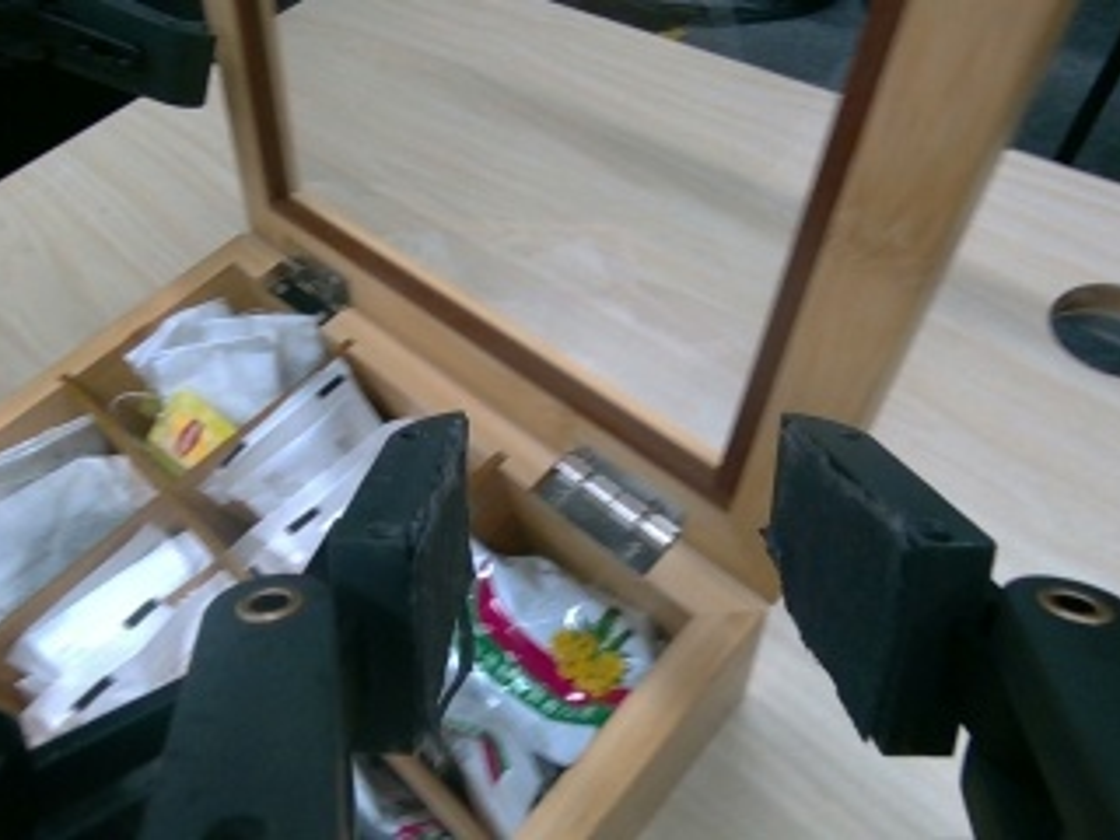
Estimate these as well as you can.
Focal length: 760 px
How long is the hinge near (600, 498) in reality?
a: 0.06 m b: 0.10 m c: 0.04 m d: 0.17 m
c: 0.04 m
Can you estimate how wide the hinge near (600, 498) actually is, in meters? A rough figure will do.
0.02 m
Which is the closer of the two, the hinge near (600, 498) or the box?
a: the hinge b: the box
a: the hinge
